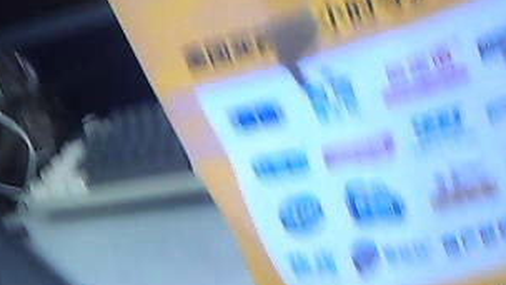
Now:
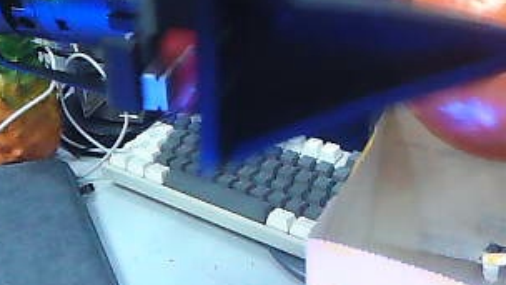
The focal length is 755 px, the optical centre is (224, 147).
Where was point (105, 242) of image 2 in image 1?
[48, 262]
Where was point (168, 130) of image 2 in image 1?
[80, 144]
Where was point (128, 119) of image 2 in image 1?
[39, 155]
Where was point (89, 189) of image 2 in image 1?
[22, 233]
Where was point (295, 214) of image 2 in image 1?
hidden
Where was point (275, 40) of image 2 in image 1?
out of view
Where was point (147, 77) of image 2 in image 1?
moved
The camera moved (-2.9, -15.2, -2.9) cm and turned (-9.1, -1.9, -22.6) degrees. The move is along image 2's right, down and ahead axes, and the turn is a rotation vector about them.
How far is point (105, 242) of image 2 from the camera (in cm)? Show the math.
Match in image 1: (48, 262)
Lens distortion: small
With the camera's turn undone = (48, 262) rotated by (9.1, 1.9, 22.6) degrees = (67, 73)
Shift in y = 73 - 242 = -169 px
Pixels from centre = 73 - 147 = -74 px
Depth = (focal length * move down - pixels from centre * move ahead) / shift = (755 * (-15.2) - (-74) * (-2.9)) / (-169) = (-11476 - 214.6) / (-169) = -11690.6 / (-169) = 69.2 cm
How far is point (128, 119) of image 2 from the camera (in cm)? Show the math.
Match in image 1: (39, 155)
Lens distortion: small
With the camera's turn undone = (39, 155) rotated by (9.1, 1.9, 22.6) degrees = (96, -30)
Shift in y = -30 - 119 = -149 px
Pixels from centre = -30 - 147 = -177 px
Depth = (focal length * move down - pixels from centre * move ahead) / shift = (755 * (-15.2) - (-177) * (-2.9)) / (-149) = (-11476 - 513.3) / (-149) = -11989.3 / (-149) = 80.5 cm
